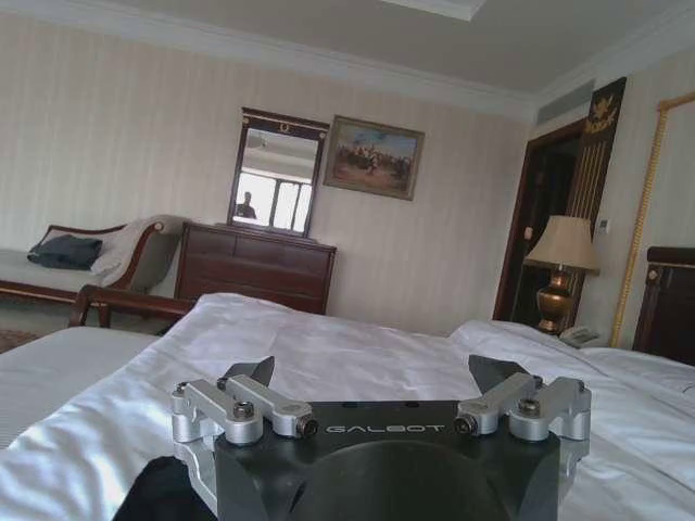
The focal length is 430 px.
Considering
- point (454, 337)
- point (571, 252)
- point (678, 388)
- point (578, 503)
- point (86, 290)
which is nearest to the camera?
point (578, 503)

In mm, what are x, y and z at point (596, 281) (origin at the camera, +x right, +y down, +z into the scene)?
(1518, 95, 2609)

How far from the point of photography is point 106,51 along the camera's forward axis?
11.417 feet

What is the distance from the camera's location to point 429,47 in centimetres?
321.9

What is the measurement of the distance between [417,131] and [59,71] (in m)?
3.005

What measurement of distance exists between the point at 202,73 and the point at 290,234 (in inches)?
60.41

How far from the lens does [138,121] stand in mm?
3548

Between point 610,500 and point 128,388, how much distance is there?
34.08 inches

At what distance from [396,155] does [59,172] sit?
283.8 centimetres

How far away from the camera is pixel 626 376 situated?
1167mm

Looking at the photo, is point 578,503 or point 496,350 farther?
point 496,350

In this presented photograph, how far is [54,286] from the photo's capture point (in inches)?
113.83

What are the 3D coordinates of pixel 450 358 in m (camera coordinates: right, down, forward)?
(0.350, 0.321, 1.484)

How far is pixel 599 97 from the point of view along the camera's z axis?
9.309 ft

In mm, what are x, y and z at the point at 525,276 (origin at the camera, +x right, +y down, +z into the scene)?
(1535, 88, 3727)

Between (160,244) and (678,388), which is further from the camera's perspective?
(160,244)

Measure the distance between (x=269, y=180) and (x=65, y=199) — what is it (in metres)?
1.700

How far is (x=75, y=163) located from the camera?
138.89 inches

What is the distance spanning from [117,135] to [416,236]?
2.675 metres

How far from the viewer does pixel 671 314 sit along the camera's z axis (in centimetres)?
200.1

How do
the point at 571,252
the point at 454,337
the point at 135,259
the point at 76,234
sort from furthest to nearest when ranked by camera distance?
the point at 76,234
the point at 135,259
the point at 571,252
the point at 454,337

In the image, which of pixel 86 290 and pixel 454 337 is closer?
pixel 86 290

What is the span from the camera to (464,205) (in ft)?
12.645
